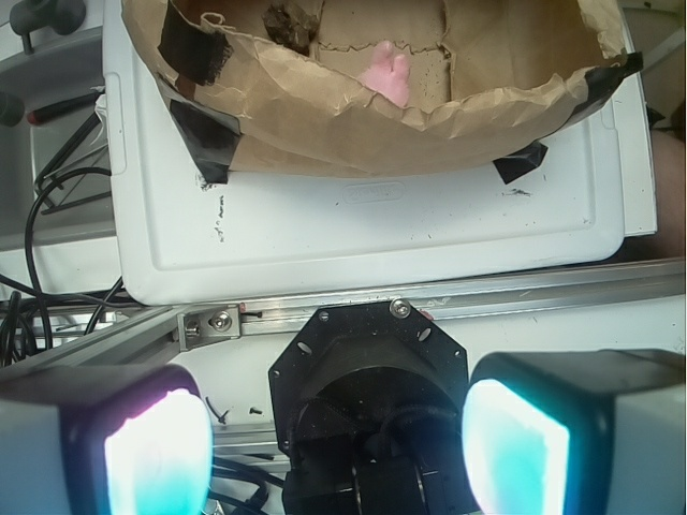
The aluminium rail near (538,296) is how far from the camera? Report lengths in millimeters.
About 281 millimeters.

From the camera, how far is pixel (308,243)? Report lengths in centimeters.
Around 27.4 centimeters.

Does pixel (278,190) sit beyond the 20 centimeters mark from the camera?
Yes

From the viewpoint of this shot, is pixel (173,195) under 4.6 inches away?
No

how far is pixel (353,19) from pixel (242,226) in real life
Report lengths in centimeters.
Approximately 18.4 centimeters.

